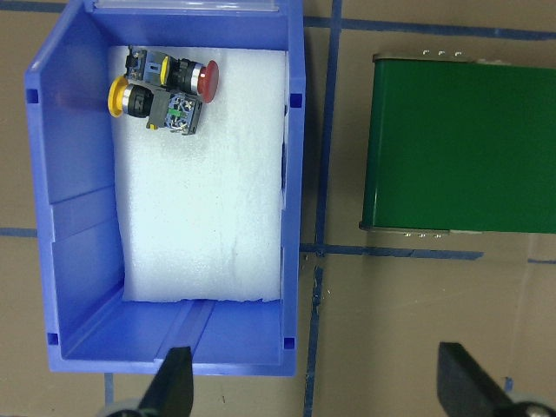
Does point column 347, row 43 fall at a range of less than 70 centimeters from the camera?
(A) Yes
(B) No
(A)
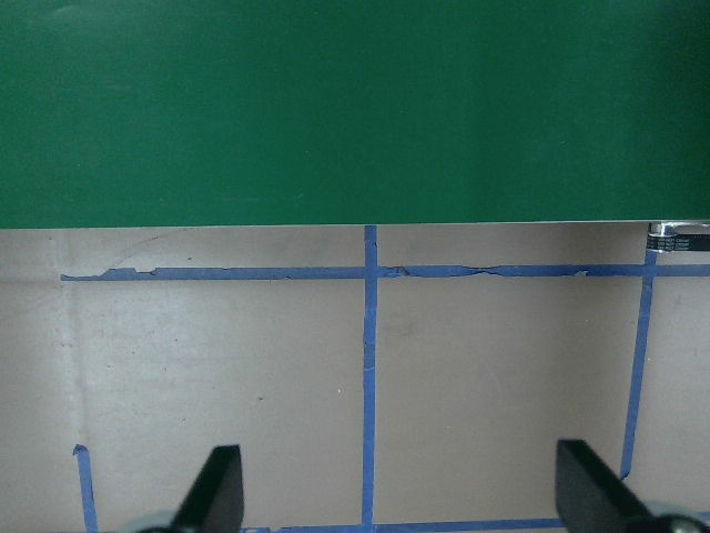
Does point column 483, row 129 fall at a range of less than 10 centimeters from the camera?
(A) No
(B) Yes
(A)
